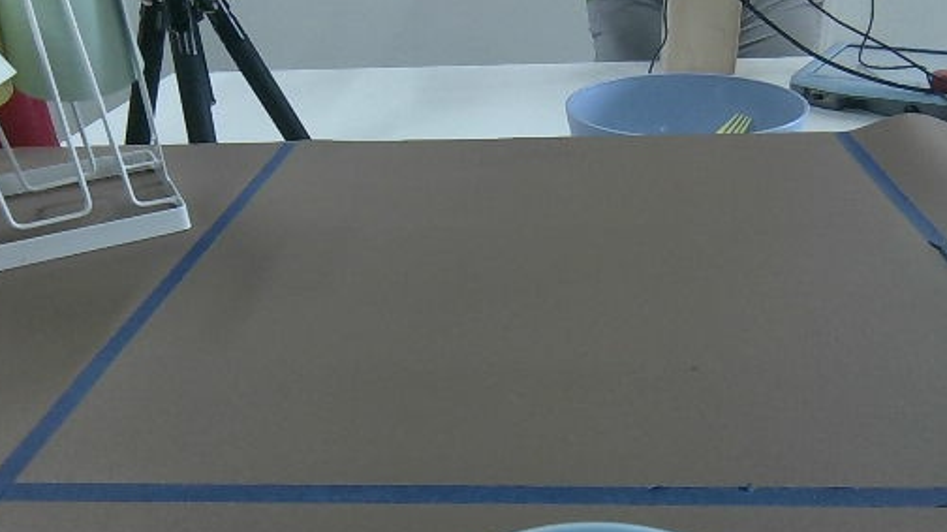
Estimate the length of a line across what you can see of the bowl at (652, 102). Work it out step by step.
Physical size ≈ 19.7 cm
Edges: (566, 104), (807, 104)
Apparent size = 807 - 566 = 241 px
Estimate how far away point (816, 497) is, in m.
0.295
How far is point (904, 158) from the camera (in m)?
0.568
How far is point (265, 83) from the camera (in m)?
0.834
